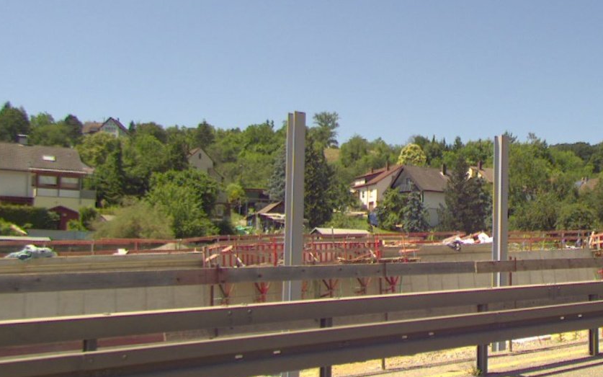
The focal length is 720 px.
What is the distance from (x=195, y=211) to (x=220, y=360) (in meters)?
38.9

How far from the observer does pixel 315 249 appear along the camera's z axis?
114 feet

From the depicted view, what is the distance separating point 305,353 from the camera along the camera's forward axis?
35.7 meters

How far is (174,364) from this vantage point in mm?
32342

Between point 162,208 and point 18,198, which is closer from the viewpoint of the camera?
point 162,208

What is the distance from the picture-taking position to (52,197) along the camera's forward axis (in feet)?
278

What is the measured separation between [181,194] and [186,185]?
1974 millimetres

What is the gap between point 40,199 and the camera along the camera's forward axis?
84.4 meters

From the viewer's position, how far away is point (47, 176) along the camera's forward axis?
84881 millimetres

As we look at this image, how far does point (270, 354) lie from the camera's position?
3469 centimetres

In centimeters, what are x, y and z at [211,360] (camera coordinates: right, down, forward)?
(-396, 755, 3327)

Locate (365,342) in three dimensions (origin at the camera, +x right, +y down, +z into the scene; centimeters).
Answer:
(346, 783, 3746)

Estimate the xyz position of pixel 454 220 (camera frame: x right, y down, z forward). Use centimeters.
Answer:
(1687, 333, 7703)

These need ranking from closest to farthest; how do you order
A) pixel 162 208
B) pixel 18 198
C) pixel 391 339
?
1. pixel 391 339
2. pixel 162 208
3. pixel 18 198

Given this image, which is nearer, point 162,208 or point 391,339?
point 391,339

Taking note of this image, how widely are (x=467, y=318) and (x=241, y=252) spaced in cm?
2626

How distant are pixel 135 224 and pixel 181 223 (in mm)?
12693

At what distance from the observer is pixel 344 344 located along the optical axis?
36.8 meters

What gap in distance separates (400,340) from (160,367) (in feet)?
42.1

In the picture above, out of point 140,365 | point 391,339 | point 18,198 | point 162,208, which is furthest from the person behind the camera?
point 18,198

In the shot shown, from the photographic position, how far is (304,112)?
1201 centimetres

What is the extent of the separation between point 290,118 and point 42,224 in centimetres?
6543
